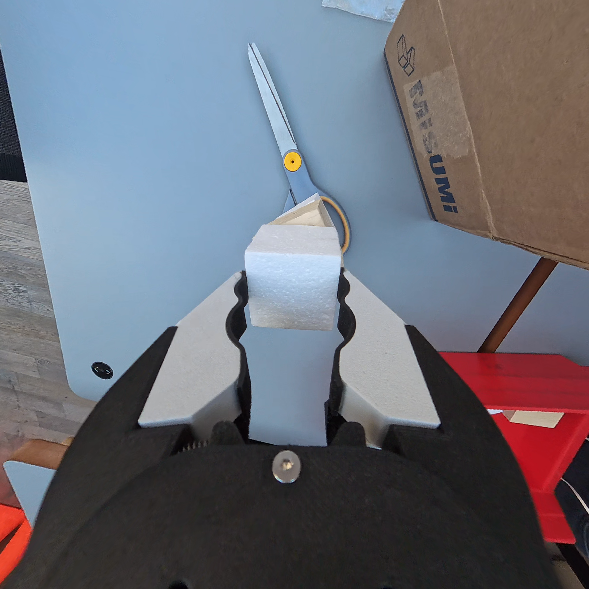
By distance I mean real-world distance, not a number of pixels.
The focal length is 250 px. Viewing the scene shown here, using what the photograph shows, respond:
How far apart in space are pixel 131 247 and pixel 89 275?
0.080m

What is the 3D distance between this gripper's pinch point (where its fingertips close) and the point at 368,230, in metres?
0.155

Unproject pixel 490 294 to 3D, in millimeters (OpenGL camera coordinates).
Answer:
(228, 1, -287)

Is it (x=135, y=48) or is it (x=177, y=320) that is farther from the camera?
(x=177, y=320)

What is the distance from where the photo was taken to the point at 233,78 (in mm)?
228

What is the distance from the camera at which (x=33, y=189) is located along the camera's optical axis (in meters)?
0.288

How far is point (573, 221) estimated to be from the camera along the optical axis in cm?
10.9

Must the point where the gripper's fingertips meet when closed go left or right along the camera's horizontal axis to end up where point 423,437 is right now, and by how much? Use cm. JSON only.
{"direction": "right", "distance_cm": 3.1}

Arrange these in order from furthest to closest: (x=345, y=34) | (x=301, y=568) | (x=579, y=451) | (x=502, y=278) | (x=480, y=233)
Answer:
(x=579, y=451) > (x=502, y=278) > (x=345, y=34) > (x=480, y=233) > (x=301, y=568)

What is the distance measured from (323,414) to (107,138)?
448 millimetres

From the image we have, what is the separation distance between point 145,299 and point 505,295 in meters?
0.449

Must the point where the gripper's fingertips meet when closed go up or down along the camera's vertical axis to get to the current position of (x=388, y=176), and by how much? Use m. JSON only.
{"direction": "up", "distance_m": 0.104}

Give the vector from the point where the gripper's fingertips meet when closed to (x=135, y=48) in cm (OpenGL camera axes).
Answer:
(-14.5, 21.1, -7.4)

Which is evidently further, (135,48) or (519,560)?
(135,48)

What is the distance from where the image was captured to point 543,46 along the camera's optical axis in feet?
0.299

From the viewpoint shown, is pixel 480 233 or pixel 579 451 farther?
pixel 579 451

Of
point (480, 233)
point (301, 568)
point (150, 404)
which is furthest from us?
point (480, 233)

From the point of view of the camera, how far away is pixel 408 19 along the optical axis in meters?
0.155

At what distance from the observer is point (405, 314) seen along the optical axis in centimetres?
30.8

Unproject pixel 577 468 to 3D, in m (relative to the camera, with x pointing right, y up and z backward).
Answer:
(0.384, -0.236, -0.335)

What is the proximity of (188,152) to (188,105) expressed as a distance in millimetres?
40

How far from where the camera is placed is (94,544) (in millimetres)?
41

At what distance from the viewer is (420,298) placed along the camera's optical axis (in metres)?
0.298

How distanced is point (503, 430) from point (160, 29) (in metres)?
0.626

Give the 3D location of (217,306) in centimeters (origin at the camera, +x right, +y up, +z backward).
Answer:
(-3.2, -0.5, -10.3)

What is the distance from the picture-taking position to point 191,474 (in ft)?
0.161

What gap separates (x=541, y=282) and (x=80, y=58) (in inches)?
20.64
